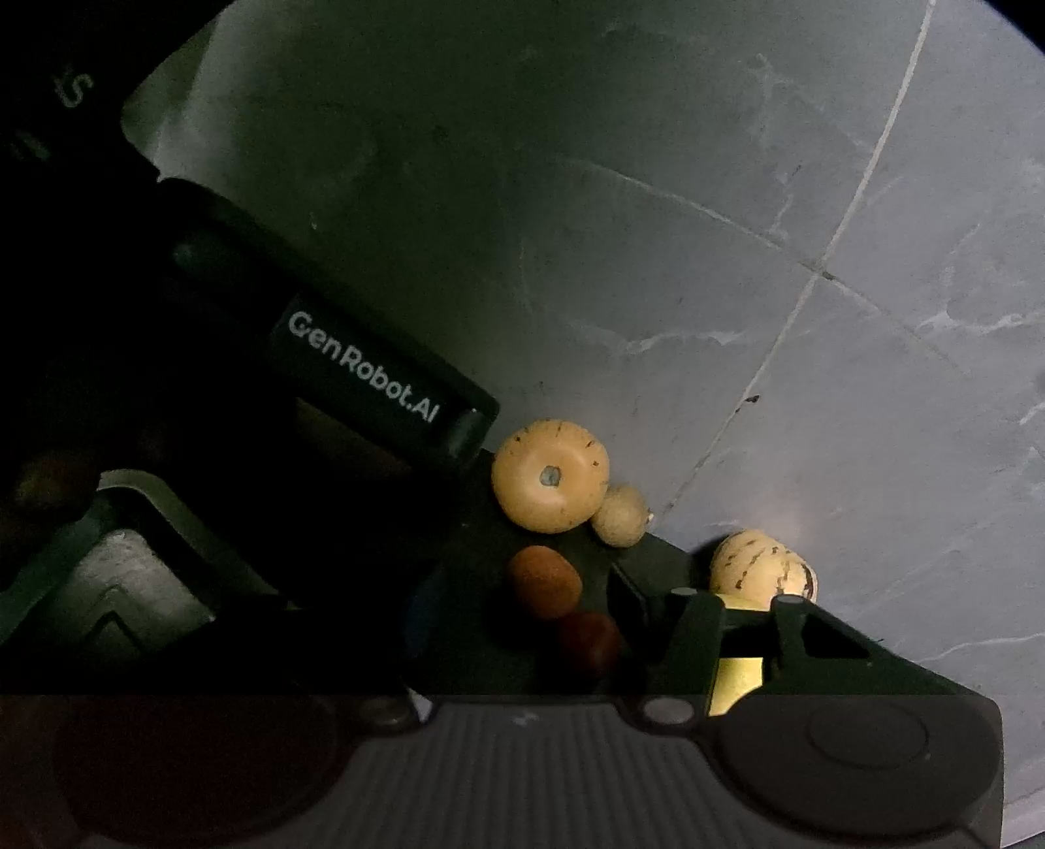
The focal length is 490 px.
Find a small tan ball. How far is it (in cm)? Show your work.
Position in the image: (621, 516)
Edges: (607, 544), (638, 491)
Apparent size = √((638 − 607)² + (544 − 491)²) = 61 px
Actual size ≈ 2.6 cm
Depth = focal length × actual size ÷ apparent size = 490 × 2.6 ÷ 61 = 20.9 cm
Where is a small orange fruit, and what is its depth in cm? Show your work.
Position in the image: (546, 582)
Edges: (528, 547), (563, 616)
Apparent size = √((563 − 528)² + (616 − 547)²) = 77 px
Actual size ≈ 2.7 cm
Depth = focal length × actual size ÷ apparent size = 490 × 2.7 ÷ 77 = 17.2 cm
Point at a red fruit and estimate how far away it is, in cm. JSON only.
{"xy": [592, 640], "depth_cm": 15.5}
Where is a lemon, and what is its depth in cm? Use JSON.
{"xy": [739, 680], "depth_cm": 12.3}
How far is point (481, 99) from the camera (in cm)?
13.5
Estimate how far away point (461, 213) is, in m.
0.165
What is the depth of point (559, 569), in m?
0.164
